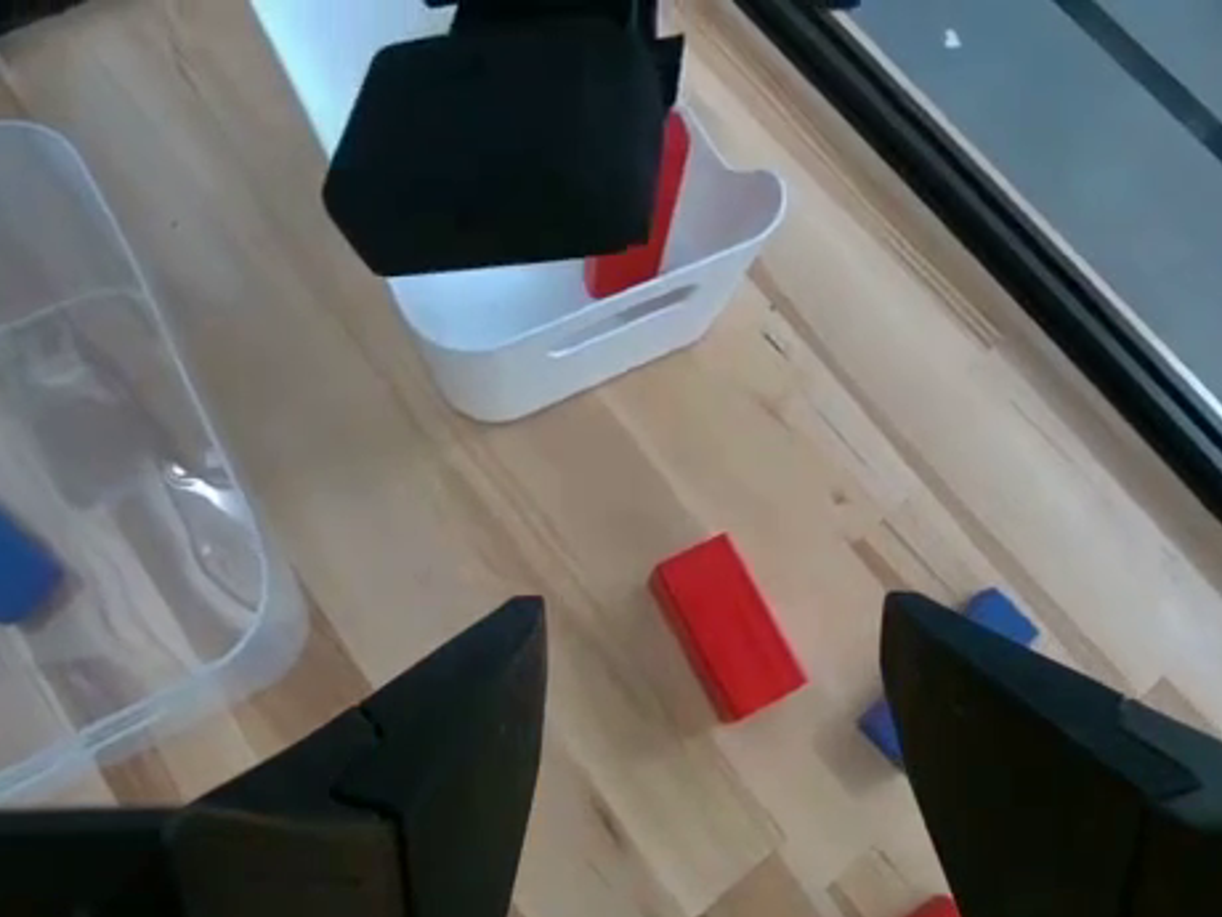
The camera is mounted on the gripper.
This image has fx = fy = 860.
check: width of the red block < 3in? Yep.
